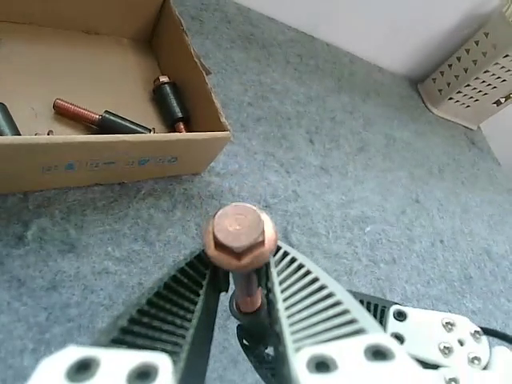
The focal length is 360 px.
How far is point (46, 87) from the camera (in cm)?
26.3
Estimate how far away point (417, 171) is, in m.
0.476
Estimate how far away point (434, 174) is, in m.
0.496
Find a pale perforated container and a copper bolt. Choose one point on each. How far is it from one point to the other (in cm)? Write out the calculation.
Pale perforated container: pixel (476, 76), depth ≈ 57.1 cm
Copper bolt: pixel (238, 239), depth ≈ 10.8 cm
Difference across the image ≈ 40.4 cm
Depth difference = 57.1 − 10.8 = 46.3 cm
Straight-line distance = √(difference across the image² + depth difference²) = √(40.4² + 46.3²) = 61.4 cm
